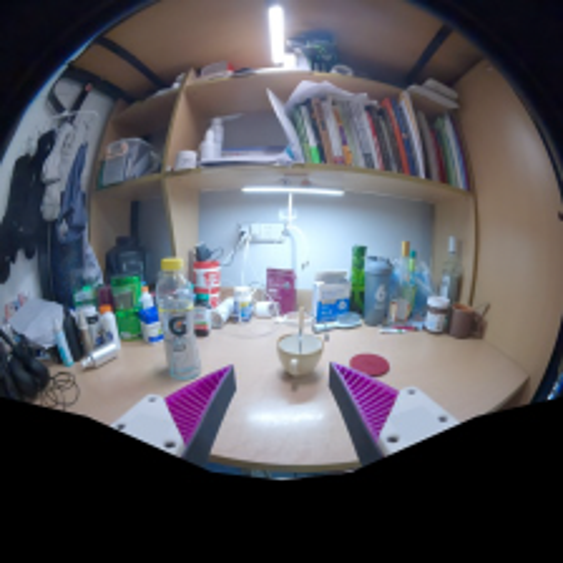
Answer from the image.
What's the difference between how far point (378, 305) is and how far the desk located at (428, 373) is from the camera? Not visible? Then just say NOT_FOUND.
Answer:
Approx. 11.1 in
